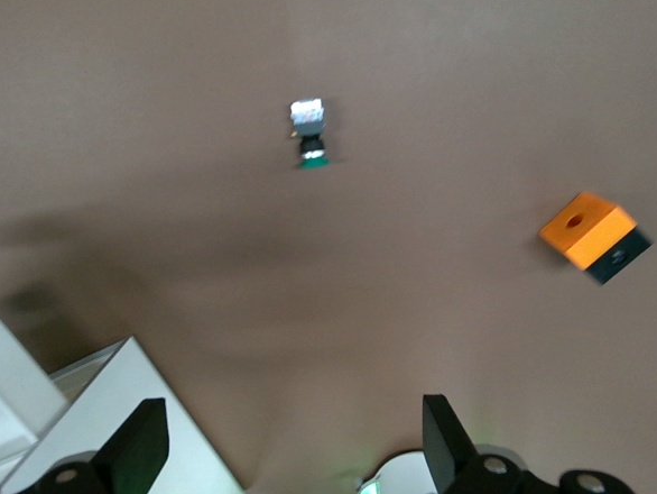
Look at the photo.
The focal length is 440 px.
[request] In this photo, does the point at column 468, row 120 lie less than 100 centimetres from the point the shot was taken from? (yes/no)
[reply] Yes
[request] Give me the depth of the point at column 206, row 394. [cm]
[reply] 67.9 centimetres
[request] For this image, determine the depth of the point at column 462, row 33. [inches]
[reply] 19.3 inches
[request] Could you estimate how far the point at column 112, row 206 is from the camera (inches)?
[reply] 22.7 inches
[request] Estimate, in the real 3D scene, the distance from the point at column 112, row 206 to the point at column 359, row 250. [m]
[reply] 0.337 metres
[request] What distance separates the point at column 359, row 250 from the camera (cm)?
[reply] 58.6 centimetres
